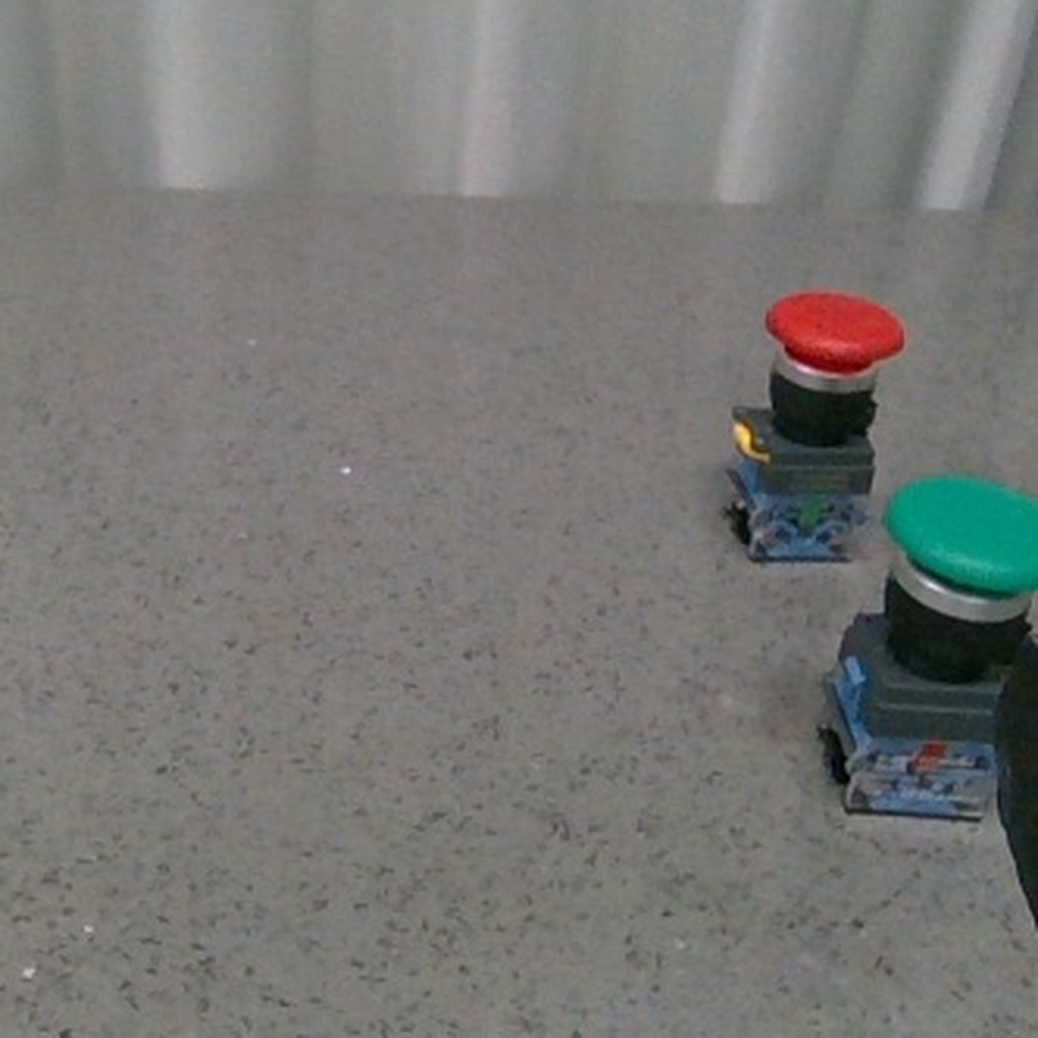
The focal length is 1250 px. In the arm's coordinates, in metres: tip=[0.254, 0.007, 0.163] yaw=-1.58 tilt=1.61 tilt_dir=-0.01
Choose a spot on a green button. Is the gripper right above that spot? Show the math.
Green button: pixel (973, 545)
Going straight down, the gripper lands: below the image
Gap right in the image: about 0.121 m
Gap up in the image: about 0.132 m
Image right, in the arm's axes = (cos(yaw), sin(yaw)) = (cos(-1.58), sin(-1.58)) = (-0.009, -1.000)
Image up, in the arm's axes = (-sin(yaw), cos(yaw)) = (1.000, -0.009)
Move = gap right * image right + gap up * image up = 0.121 * (-0.009, -1.000) + 0.132 * (1.000, -0.009) = (0.131, -0.122) m
Goal = tip + move = (0.254, 0.007) + (0.131, -0.122) = (0.385, -0.115) m
Length of the move = sqrt(0.131^2 + (-0.122)^2) = 0.179 m
Lined up (within 0.02 m)? 0.179 >= 0.02, so no
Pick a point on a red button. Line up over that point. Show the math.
Red button: pixel (839, 329)
Going straight down, the gripper lands: below the image
Gap right in the image: about 0.129 m
Gap up in the image: about 0.237 m
Image right, in the arm's axes = (cos(yaw), sin(yaw)) = (cos(-1.58), sin(-1.58)) = (-0.009, -1.000)
Image up, in the arm's axes = (-sin(yaw), cos(yaw)) = (1.000, -0.009)
Move = gap right * image right + gap up * image up = 0.129 * (-0.009, -1.000) + 0.237 * (1.000, -0.009) = (0.236, -0.131) m
Goal = tip + move = (0.254, 0.007) + (0.236, -0.131) = (0.490, -0.124) m
Length of the move = sqrt(0.236^2 + (-0.131)^2) = 0.270 m
Lined up before the move (within 0.02 m)? 0.270 >= 0.02, so no
